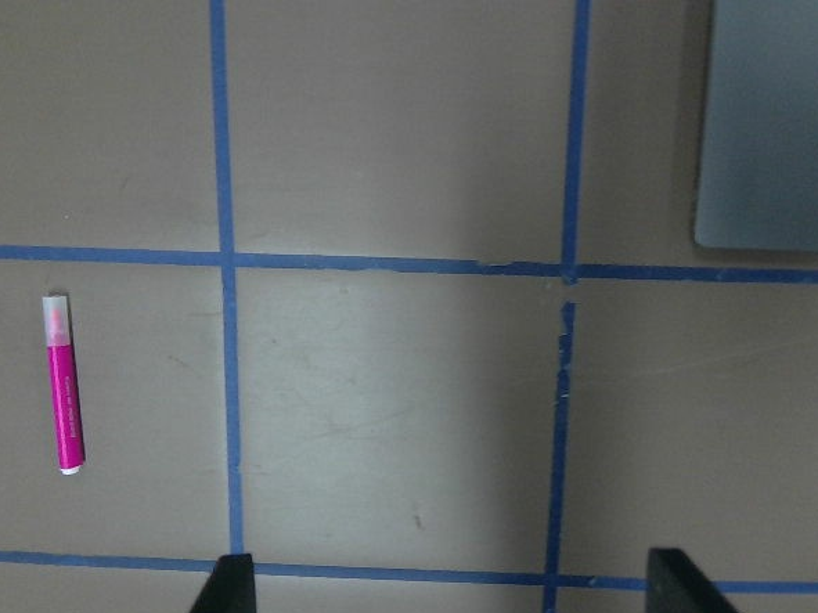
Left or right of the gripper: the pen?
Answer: Left
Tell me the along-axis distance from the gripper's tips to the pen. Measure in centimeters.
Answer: 30.6 cm
